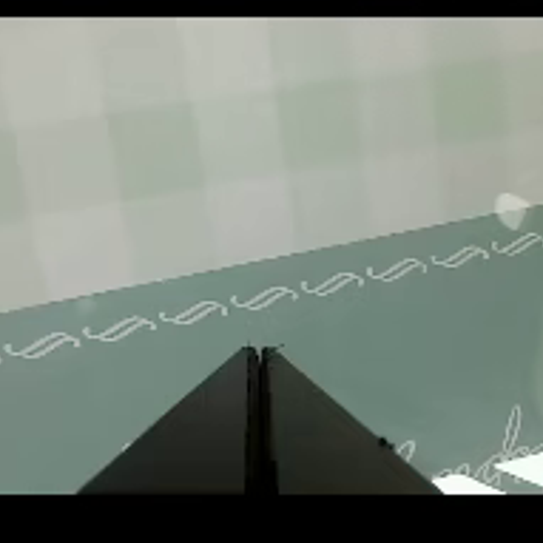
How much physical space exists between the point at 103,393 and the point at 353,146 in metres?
0.167

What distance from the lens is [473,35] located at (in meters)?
0.336

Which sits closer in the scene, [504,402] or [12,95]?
[12,95]

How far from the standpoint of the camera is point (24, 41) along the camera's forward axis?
0.937 feet

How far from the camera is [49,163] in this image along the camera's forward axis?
11.67 inches

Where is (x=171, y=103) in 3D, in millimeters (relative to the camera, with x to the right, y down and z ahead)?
(-45, -75, 305)

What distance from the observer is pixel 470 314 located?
35.9 centimetres

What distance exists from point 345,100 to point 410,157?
0.044 m

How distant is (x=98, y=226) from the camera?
30.6cm

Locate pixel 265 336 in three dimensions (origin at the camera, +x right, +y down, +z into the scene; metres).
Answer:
(-0.003, 0.032, 0.333)

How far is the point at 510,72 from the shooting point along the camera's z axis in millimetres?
344

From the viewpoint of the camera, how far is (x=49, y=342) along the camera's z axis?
1.011 feet

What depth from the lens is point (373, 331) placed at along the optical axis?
347 mm

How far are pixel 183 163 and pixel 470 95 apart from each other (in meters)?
0.148

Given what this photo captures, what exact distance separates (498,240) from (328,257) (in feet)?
0.308

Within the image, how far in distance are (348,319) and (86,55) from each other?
174 mm

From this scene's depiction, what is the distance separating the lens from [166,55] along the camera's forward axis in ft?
0.987

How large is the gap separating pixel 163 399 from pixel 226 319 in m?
0.048

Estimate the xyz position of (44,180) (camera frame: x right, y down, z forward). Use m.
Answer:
(-0.099, -0.040, 0.297)
